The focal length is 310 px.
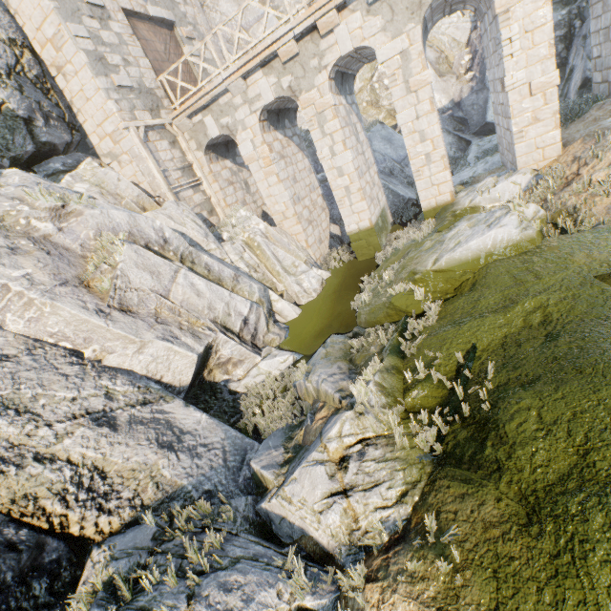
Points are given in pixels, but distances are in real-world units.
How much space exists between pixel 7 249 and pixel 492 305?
33.5 feet

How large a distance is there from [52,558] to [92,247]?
656cm

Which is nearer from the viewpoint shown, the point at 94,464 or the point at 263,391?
the point at 94,464

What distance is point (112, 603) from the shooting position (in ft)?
11.4

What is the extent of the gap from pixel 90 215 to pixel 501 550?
407 inches

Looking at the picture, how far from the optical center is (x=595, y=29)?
9969 millimetres

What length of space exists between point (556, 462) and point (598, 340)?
76.0 inches

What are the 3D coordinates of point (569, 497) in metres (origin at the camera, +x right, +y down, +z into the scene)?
(2.61, 1.90, 3.02)

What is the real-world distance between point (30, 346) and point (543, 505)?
876 centimetres

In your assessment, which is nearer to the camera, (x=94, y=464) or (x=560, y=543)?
(x=560, y=543)

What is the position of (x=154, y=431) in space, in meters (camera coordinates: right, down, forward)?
(-3.01, 2.51, 6.07)

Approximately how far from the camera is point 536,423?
12.1 ft

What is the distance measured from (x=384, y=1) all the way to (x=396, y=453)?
11.7 meters

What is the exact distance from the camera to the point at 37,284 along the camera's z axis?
6547 millimetres

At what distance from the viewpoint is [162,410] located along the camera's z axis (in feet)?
21.4

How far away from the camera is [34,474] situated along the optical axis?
15.7ft

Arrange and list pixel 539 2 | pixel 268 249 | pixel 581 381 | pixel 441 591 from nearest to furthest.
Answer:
1. pixel 441 591
2. pixel 581 381
3. pixel 539 2
4. pixel 268 249

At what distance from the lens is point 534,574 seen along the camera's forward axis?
2871 mm

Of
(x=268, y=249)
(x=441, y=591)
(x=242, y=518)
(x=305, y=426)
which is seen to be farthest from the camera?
(x=268, y=249)

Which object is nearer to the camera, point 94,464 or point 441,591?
point 441,591

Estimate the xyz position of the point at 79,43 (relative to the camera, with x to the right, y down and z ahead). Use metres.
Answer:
(-7.42, -8.61, 10.04)

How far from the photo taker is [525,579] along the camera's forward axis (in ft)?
9.48

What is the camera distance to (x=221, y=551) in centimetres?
417
